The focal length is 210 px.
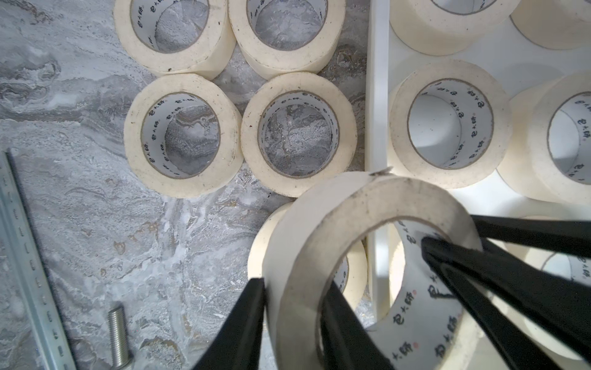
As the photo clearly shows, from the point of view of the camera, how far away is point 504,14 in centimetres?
19.2

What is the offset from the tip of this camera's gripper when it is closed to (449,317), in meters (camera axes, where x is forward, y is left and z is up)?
(0.008, -0.079, -0.017)

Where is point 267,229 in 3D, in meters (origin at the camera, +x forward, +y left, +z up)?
(0.200, 0.023, -0.051)

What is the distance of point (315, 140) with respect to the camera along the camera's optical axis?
23.6cm

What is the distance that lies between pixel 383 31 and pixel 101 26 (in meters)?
0.315

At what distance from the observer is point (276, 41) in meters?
0.238

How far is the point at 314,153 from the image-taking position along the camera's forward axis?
23.6 centimetres

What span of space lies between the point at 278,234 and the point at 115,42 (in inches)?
11.91

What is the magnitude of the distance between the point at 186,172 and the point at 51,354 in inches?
9.81

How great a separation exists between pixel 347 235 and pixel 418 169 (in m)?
0.157

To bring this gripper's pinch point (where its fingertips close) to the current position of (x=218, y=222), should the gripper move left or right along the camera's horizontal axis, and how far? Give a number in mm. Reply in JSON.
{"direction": "left", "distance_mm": 83}

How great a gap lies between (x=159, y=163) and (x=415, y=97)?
262mm

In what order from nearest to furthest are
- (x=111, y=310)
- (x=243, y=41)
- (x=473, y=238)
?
(x=473, y=238)
(x=243, y=41)
(x=111, y=310)

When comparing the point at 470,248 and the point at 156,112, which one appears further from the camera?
the point at 156,112

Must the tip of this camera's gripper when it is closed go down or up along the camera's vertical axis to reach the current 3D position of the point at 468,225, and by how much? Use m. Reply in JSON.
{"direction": "up", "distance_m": 0.029}

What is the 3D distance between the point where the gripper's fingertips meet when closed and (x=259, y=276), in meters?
0.117

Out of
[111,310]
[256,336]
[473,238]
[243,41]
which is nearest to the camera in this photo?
[256,336]

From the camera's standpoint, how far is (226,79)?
24.0cm

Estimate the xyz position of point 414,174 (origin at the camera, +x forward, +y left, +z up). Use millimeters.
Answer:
(195, -116, 0)

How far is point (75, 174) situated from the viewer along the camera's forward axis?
0.243m

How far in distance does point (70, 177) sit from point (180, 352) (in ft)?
0.755

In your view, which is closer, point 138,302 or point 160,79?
point 160,79

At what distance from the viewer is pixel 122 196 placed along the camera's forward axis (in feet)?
0.792

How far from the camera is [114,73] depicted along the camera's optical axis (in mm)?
244

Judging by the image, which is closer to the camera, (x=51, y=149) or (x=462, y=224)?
(x=462, y=224)

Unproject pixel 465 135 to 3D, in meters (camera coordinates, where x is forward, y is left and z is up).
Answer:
(0.222, -0.188, 0.038)

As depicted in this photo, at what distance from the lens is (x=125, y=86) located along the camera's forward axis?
0.243 m
